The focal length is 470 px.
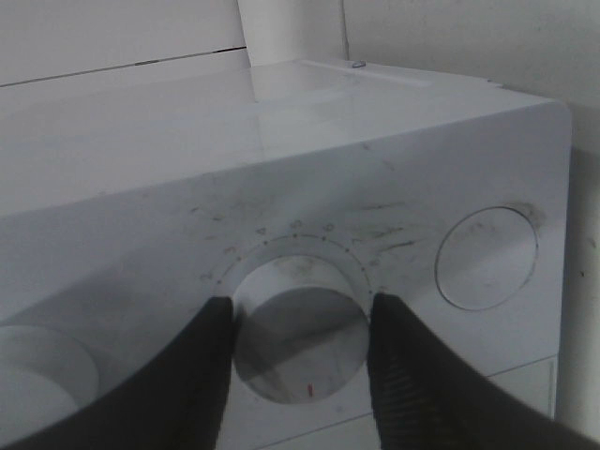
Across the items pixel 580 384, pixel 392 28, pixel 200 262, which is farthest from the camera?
pixel 392 28

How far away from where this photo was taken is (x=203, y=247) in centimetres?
12.8

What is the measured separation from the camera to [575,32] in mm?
153

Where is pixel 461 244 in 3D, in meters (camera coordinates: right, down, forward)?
(0.050, 0.012, 0.146)

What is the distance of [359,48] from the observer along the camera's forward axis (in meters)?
0.347

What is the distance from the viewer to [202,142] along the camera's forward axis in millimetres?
154

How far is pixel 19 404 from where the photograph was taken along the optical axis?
0.113 m

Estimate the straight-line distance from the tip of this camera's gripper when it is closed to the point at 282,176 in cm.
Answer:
4.0

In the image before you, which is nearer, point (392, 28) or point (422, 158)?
point (422, 158)

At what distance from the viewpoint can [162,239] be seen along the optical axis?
12.4 centimetres

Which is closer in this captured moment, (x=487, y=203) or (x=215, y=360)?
(x=215, y=360)

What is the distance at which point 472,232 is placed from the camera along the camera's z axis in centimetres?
14.6

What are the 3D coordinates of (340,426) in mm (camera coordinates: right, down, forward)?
(14, 74, 158)

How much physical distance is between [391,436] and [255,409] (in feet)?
0.203

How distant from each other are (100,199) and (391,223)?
0.262 ft

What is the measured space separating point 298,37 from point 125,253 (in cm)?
45.1

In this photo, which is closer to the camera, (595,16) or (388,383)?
(388,383)

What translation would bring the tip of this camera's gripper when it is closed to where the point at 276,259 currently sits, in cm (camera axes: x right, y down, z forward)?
(-0.7, -1.6, 1.0)

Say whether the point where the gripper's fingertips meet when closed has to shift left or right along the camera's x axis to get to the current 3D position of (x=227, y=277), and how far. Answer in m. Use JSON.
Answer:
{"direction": "left", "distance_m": 0.021}

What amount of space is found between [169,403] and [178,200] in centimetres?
6.2

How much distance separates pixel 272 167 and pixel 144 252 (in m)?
0.041

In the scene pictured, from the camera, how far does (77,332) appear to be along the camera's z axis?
4.94 inches

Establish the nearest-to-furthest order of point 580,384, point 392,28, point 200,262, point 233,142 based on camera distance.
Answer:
point 200,262, point 233,142, point 580,384, point 392,28

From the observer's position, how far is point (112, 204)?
119mm

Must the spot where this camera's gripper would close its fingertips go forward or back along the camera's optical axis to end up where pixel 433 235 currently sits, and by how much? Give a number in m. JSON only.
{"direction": "forward", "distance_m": 0.023}

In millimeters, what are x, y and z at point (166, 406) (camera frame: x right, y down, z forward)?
(-20, 29, 70)

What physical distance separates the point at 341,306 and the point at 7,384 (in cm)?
8.1
